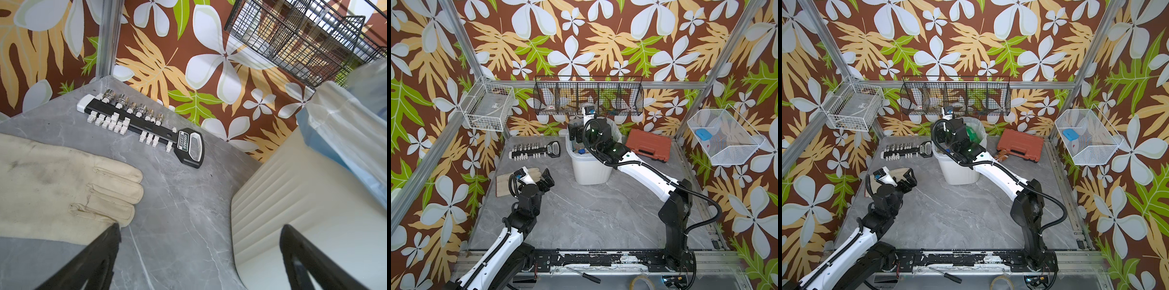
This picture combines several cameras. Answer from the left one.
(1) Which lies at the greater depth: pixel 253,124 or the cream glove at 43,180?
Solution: pixel 253,124
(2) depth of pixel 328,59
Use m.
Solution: 0.413 m
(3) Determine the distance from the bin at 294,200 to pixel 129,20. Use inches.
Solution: 22.4 in
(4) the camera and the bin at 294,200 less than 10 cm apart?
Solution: no
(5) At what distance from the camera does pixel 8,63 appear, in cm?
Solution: 29.5 cm
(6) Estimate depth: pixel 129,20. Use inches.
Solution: 18.2 in
